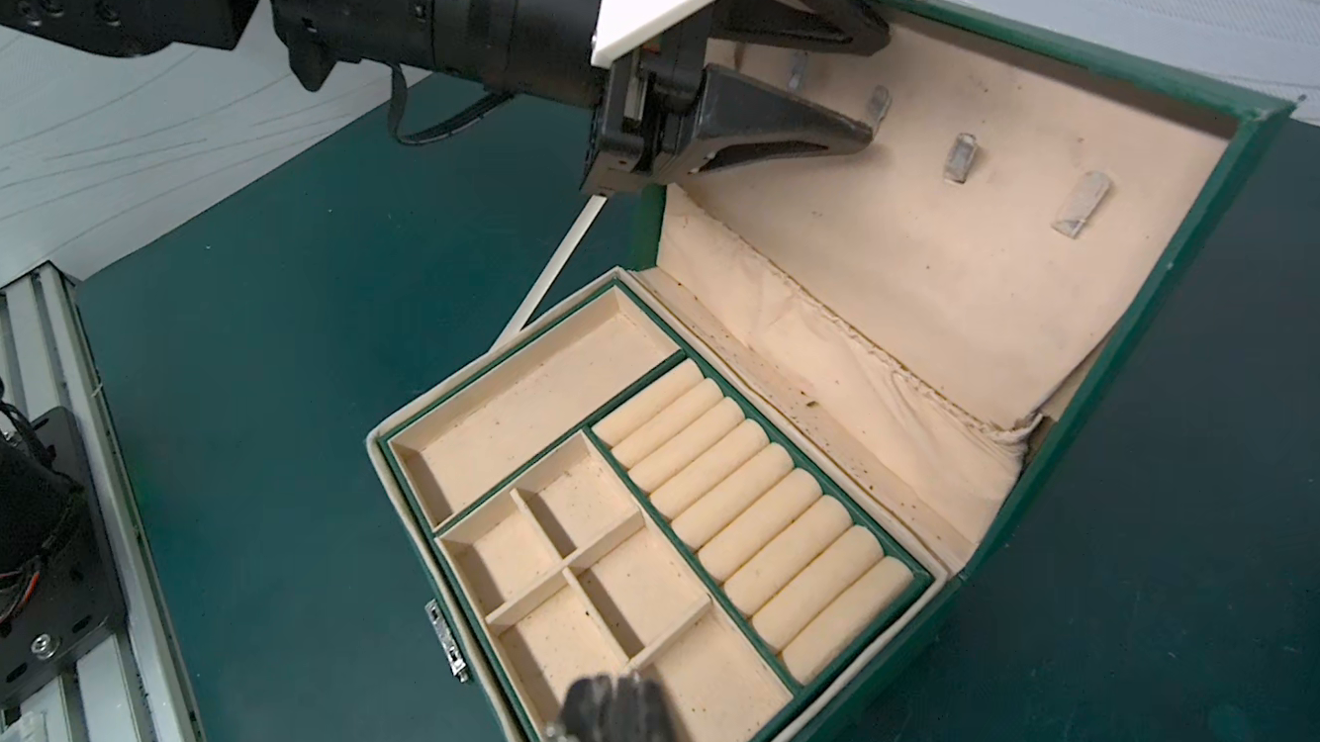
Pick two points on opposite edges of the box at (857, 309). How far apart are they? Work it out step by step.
Actual span ≈ 29.7 cm
Edges: (494, 704), (1099, 47)
Span in the image = √((1099 − 494)² + (704 − 47)²) = 893 px
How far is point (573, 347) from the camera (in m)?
0.381
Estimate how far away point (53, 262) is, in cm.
61.0
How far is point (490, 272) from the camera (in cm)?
51.6
